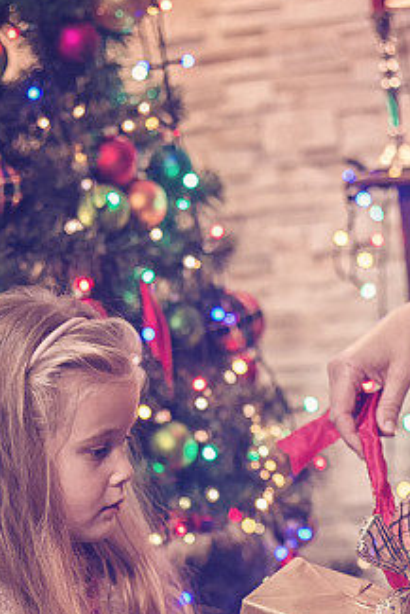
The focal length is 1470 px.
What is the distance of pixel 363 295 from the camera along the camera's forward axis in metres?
4.09

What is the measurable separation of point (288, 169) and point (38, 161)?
1276 millimetres

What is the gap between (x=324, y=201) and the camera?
413 centimetres

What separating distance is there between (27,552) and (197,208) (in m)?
1.55

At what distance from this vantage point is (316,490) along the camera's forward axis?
4.09m

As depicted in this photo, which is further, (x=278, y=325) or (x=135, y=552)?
(x=278, y=325)

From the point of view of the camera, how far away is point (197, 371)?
11.0 ft

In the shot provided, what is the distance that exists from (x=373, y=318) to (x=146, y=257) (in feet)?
3.67

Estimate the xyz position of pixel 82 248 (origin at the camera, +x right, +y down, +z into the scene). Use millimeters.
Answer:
(-247, -117, 2990)

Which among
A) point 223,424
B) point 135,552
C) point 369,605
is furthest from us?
point 223,424

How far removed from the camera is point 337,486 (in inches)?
162

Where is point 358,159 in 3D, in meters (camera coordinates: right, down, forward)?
(0.42, -0.40, 4.07)

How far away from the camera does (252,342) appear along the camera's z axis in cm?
348

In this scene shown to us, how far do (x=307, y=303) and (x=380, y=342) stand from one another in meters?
2.05

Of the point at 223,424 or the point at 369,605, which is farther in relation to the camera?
the point at 223,424

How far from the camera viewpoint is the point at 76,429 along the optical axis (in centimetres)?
209

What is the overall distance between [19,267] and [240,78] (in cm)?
145

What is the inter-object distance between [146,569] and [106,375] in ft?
1.13

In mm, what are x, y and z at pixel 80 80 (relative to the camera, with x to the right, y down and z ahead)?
(-257, -467, 3097)

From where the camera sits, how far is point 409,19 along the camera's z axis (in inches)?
158

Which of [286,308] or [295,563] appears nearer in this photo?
[295,563]

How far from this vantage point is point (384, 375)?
209 cm

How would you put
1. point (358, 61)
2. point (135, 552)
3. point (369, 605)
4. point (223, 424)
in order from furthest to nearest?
1. point (358, 61)
2. point (223, 424)
3. point (135, 552)
4. point (369, 605)
